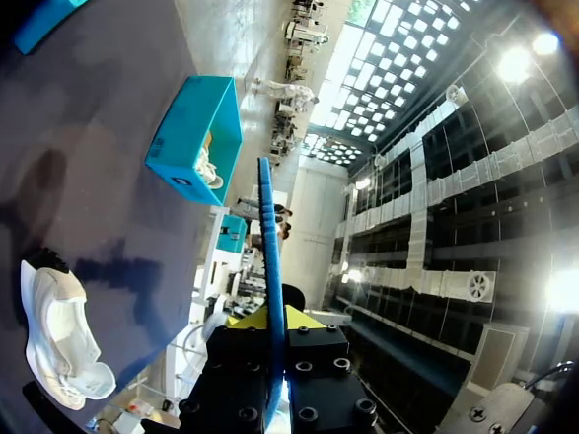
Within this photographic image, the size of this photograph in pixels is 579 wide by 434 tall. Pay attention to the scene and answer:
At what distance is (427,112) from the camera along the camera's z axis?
5.54m

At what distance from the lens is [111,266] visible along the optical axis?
0.33m

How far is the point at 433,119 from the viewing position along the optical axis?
5184 millimetres

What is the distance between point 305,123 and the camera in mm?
7931

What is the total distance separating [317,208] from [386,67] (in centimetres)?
604.9

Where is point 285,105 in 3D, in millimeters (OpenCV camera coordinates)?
(-122, -4506, 7538)

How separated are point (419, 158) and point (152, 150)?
24.522 feet

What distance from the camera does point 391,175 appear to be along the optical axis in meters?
7.38

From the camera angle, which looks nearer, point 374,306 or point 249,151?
point 249,151

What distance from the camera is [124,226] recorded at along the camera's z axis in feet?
1.20

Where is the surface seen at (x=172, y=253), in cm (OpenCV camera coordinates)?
(-42.6, 12.8, 66.6)

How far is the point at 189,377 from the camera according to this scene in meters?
2.34

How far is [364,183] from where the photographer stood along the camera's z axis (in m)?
8.48

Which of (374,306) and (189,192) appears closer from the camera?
(189,192)

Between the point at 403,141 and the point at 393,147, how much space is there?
68.5cm

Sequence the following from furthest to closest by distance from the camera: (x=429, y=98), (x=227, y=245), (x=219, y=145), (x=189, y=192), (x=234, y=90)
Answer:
(x=429, y=98)
(x=227, y=245)
(x=219, y=145)
(x=189, y=192)
(x=234, y=90)

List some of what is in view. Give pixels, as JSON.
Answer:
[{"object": "insole", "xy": [268, 253]}]

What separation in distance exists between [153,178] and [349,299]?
26.490 feet
